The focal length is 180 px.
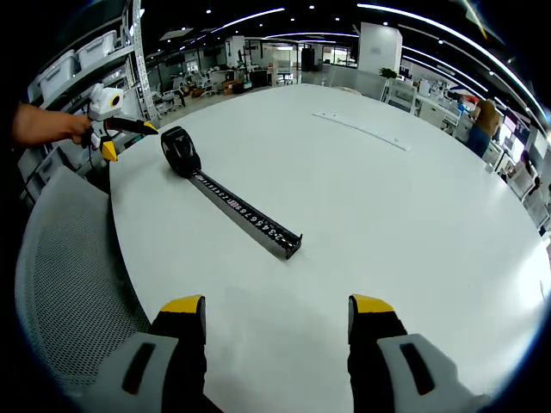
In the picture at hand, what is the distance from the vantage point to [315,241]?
0.208 metres

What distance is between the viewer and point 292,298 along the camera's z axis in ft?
0.543

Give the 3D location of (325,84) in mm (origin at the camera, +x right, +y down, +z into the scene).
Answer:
(341, -914, 1027)

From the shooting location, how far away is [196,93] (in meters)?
3.846

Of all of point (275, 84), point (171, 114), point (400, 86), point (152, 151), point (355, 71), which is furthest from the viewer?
point (275, 84)

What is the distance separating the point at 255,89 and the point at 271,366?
5.072 metres

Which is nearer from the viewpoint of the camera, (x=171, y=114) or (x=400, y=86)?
(x=400, y=86)

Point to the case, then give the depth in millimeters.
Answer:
[182,149], 267 millimeters

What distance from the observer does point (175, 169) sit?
0.305m

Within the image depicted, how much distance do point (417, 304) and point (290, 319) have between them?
149mm

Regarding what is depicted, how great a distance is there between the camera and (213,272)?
184 millimetres

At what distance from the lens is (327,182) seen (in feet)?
0.904

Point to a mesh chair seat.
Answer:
[65, 285]

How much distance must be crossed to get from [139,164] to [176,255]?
1.091 ft

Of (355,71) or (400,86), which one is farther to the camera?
(400,86)

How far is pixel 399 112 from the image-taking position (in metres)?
0.637

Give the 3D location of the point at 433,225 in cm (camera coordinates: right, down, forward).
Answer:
(24.8, 2.0, 21.2)

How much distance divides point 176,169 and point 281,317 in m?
0.307

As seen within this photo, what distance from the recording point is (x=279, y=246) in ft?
0.631
